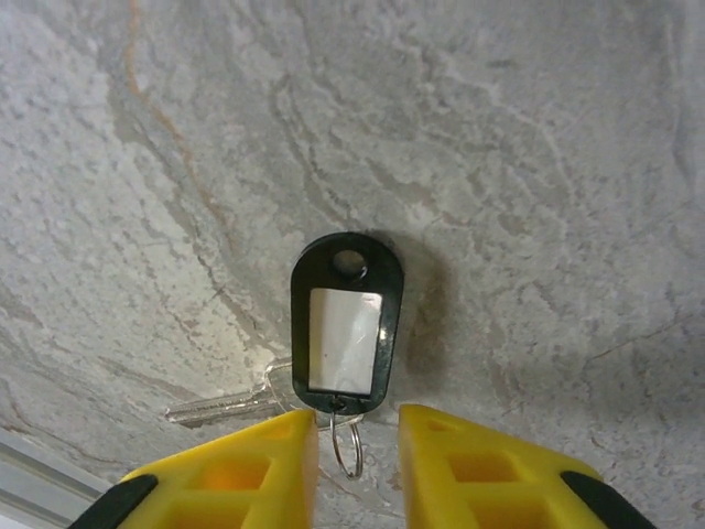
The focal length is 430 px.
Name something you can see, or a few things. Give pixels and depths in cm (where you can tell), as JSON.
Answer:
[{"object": "small split ring", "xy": [347, 443]}, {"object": "worktop", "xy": [529, 165], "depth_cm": 7.0}, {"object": "key", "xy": [230, 408], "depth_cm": 11.2}]

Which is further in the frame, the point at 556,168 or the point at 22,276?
the point at 22,276

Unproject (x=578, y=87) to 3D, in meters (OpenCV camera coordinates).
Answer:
(0.033, -0.026, 0.063)

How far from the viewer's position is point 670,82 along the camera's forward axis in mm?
61

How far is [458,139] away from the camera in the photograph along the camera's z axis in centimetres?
6.8

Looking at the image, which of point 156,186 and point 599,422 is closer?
point 156,186

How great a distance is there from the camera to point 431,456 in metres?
0.07

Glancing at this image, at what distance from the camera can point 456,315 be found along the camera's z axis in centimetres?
8.9

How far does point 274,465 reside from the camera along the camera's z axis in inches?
2.67

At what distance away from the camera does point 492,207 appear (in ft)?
0.24

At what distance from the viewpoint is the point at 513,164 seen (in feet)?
0.23

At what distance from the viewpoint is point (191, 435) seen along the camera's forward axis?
121 mm

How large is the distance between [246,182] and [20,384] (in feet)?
0.30

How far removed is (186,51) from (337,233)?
0.04 m

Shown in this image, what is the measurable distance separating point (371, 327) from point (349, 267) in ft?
0.05

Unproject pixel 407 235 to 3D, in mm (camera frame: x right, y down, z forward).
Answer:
(10, -5, 79)

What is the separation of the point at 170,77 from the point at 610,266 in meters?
0.08
